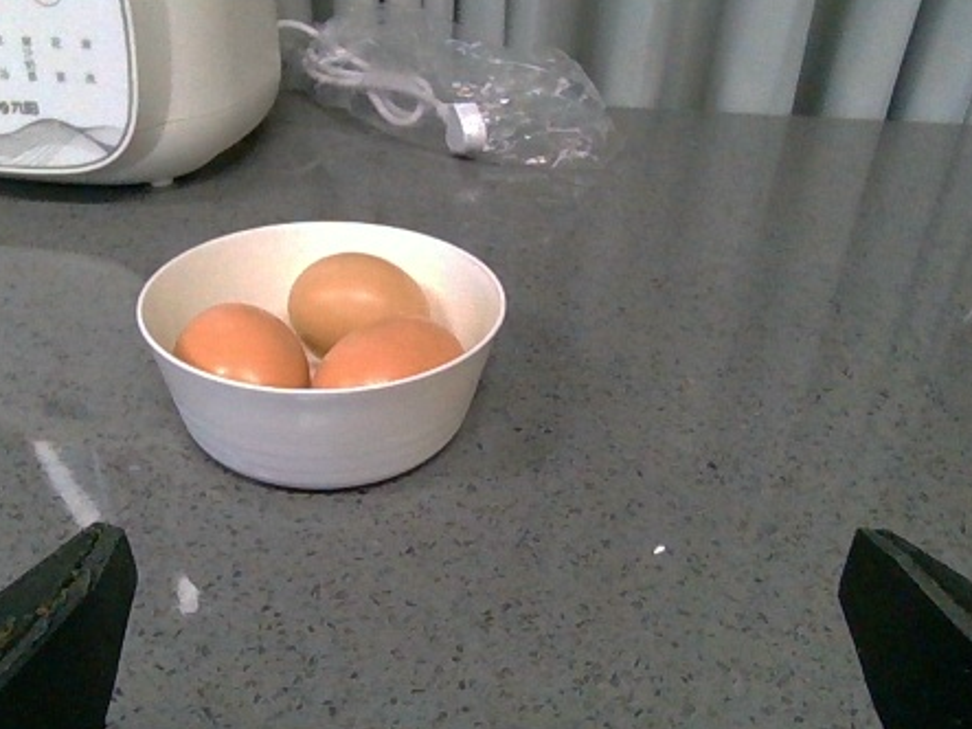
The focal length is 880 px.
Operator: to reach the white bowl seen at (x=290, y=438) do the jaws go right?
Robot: No
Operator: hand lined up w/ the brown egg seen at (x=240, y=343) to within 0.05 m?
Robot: No
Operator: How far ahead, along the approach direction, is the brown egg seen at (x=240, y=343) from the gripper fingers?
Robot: About 0.159 m
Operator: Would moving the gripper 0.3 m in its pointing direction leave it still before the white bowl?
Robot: No
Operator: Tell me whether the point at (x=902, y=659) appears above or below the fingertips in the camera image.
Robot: Below
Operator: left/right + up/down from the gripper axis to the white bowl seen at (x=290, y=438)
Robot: Left: 0.040 m, down: 0.076 m
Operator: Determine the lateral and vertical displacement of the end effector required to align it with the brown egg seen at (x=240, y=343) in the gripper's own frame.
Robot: Left: 0.058 m, down: 0.062 m
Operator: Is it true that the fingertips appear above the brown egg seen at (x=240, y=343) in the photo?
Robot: No
